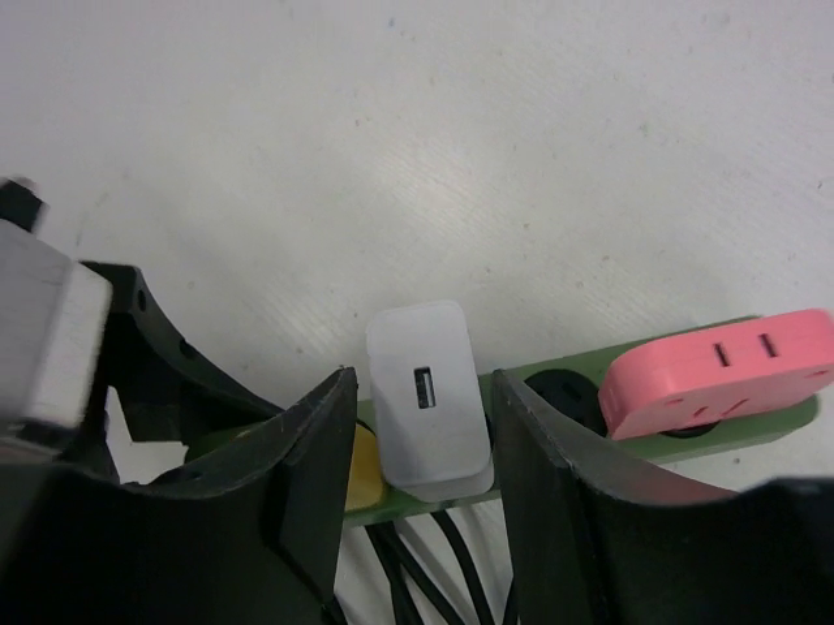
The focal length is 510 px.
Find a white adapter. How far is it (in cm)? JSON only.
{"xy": [433, 436], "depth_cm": 15.1}
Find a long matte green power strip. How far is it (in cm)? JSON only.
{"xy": [760, 429], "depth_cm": 17.5}
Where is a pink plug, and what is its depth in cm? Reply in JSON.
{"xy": [757, 365], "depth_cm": 12.8}
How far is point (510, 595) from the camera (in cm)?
25.9
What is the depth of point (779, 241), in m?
0.244
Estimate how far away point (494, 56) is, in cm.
28.5
